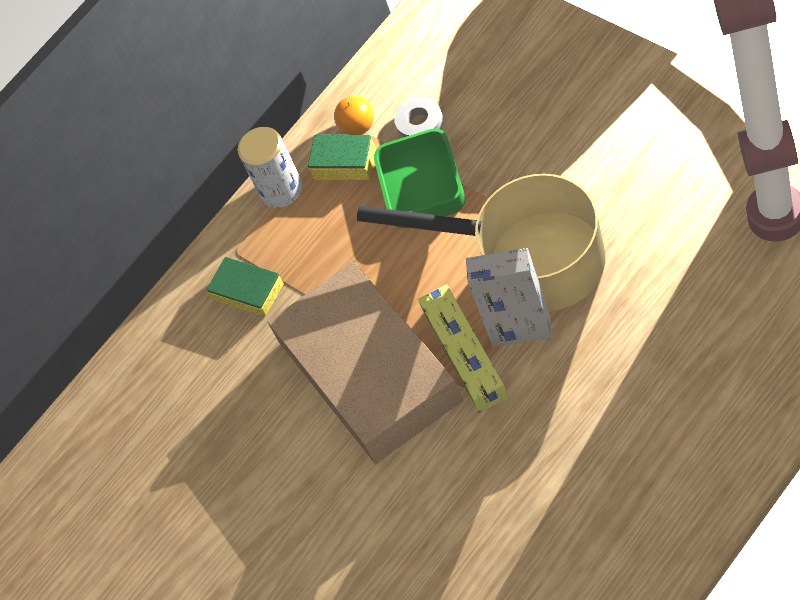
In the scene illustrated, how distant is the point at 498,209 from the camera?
9.486 ft

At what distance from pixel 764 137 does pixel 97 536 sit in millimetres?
1052

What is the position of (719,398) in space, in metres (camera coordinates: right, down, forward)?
(0.424, 0.131, 2.736)

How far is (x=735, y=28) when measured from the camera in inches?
98.94

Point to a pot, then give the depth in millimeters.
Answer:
(531, 223), 2935 millimeters

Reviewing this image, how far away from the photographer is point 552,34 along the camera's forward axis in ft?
10.190

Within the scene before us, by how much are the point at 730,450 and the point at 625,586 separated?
231mm

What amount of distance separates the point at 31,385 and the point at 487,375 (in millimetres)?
870

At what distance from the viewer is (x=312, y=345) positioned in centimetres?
284.4

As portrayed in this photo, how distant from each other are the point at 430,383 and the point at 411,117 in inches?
19.46

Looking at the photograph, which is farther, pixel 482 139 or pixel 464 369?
pixel 482 139

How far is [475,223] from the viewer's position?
2847 millimetres

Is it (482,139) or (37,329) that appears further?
(37,329)

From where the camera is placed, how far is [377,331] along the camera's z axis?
9.292 ft

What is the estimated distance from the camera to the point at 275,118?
11.438 ft

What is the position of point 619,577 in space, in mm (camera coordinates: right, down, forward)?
(281, 355, 2639)

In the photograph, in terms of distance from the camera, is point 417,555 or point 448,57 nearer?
point 417,555

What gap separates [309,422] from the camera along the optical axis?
2.858m
